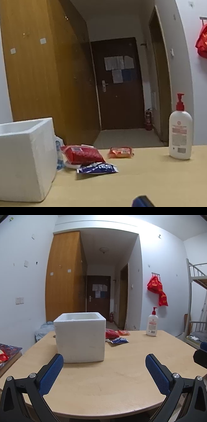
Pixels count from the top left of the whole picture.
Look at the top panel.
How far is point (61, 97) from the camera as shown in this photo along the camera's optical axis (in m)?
1.916

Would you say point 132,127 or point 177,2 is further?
point 132,127

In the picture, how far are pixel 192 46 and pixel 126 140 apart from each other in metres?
2.278

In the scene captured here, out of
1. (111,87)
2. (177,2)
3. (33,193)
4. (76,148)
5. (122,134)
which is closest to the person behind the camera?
(33,193)

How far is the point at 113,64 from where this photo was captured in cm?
431.9

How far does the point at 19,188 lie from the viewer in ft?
1.148

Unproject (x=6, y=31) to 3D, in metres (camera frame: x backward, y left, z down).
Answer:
(-1.856, 1.010, -0.865)

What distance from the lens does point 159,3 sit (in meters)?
2.157

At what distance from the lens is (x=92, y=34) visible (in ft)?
14.132

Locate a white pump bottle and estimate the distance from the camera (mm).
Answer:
(179, 132), 551 mm

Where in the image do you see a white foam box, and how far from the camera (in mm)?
(14, 160), 343 mm

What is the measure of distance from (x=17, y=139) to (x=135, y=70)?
4.120 metres

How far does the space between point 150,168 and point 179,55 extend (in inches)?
67.07

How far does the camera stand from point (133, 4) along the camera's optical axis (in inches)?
135.93

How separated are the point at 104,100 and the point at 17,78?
2.674 m

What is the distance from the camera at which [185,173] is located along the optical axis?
0.459 m

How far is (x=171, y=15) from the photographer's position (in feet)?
5.997

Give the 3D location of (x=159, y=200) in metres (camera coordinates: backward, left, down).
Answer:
(-0.351, -0.129, 0.190)

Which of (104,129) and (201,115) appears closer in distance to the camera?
(201,115)
